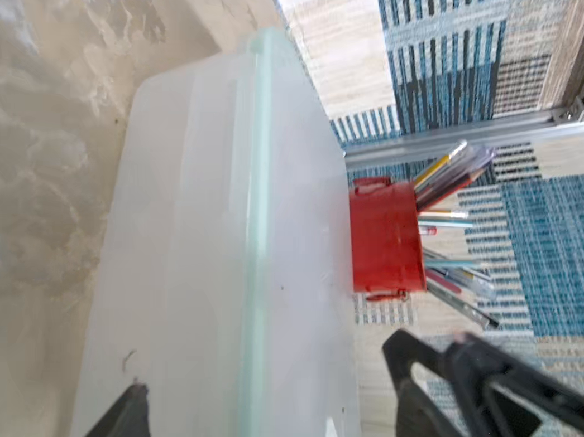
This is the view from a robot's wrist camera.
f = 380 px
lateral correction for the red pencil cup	Right
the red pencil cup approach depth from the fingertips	186 millimetres
